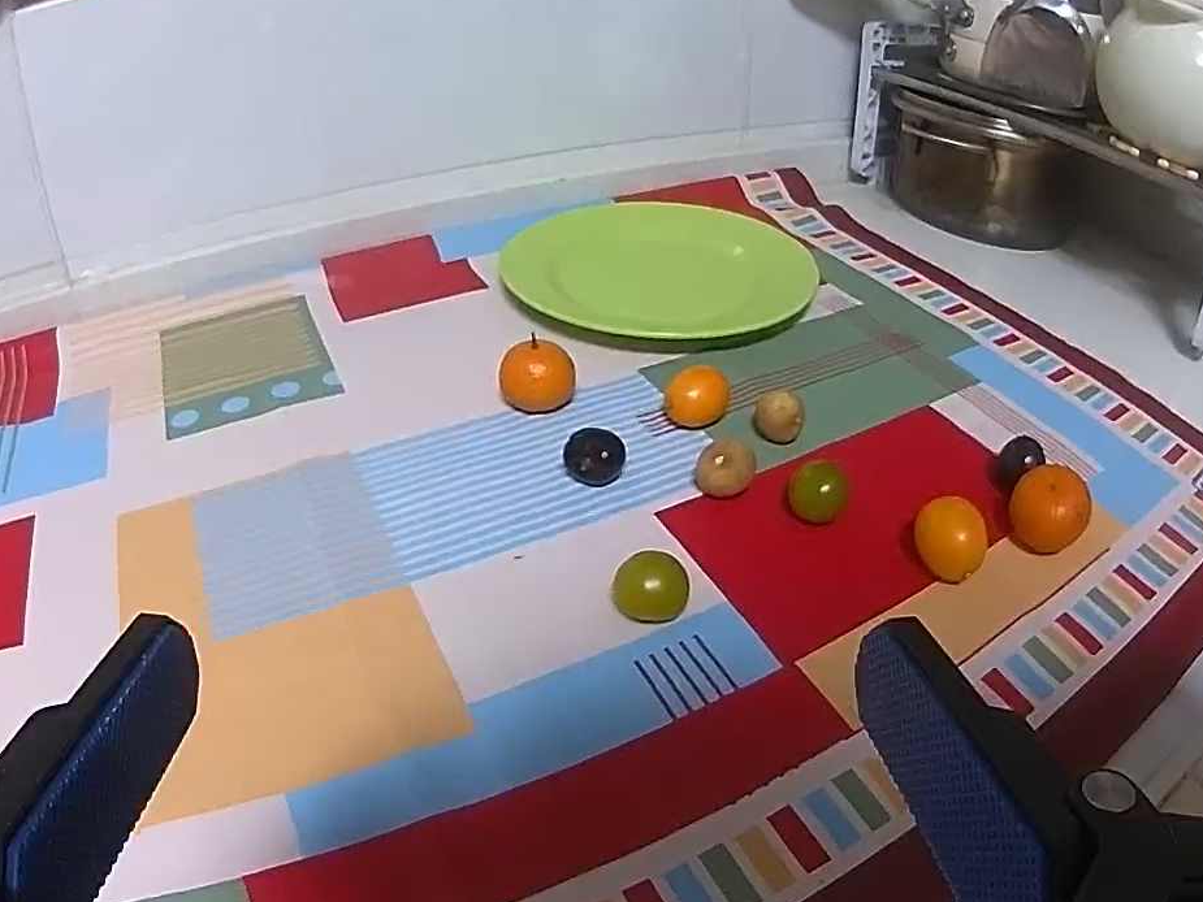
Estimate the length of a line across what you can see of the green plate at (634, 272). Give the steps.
True size ≈ 21.7 cm
Opposite edges: (499, 266), (819, 277)
Apparent size = √((819 - 499)² + (277 - 266)²) = 320 px
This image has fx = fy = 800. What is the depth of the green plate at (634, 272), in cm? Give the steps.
Distance from the camera = focal length · true size / apparent size = 800 · 21.7 / 320 = 54.2 cm
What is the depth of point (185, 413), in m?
0.436
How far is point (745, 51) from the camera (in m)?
0.643
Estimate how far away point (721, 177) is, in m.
0.674
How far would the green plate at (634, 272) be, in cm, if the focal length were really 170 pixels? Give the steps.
Distance from the camera = focal length · true size / apparent size = 170 · 21.7 / 320 = 11.5 cm
